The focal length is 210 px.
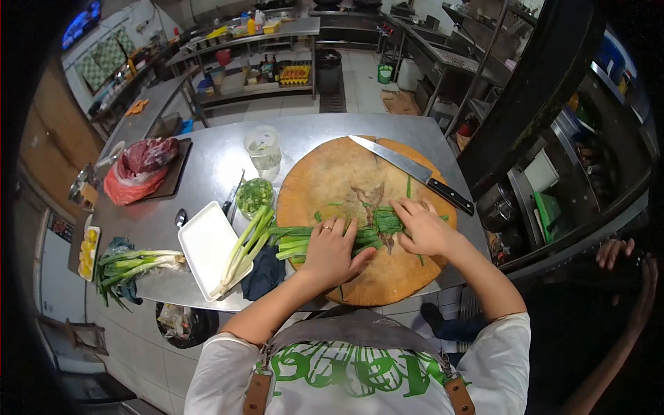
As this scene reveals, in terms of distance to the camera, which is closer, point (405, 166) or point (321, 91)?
point (405, 166)

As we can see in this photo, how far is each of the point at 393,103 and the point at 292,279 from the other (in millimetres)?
2048

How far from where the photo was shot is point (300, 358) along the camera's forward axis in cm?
18.9

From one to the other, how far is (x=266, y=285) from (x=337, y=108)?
1850mm

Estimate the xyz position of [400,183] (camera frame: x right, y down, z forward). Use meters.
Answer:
(0.133, -0.055, 0.458)

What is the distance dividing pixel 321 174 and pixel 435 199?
0.26m

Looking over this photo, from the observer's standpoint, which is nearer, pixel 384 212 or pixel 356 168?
pixel 384 212

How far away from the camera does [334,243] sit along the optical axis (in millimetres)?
333

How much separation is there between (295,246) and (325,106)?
1815 millimetres

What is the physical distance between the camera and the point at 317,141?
0.60 meters

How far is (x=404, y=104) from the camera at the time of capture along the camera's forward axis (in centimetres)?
188.6

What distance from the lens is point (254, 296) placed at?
38.9 cm

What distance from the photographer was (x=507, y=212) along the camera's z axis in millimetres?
859

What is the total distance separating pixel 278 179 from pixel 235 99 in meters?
1.65

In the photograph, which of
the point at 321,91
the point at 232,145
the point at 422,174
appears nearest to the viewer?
the point at 422,174

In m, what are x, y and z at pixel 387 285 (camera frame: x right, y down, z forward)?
(0.085, 0.136, 0.356)

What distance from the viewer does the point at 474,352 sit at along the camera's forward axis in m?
0.23

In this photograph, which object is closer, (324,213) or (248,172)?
(324,213)

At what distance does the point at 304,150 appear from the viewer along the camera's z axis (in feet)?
1.93

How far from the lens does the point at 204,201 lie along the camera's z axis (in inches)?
19.09

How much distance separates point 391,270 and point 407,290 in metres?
0.05

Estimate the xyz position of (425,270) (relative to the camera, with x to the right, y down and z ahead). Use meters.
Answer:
(0.164, 0.118, 0.372)

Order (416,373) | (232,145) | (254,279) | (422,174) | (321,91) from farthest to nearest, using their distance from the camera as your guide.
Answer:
(321,91)
(232,145)
(422,174)
(254,279)
(416,373)
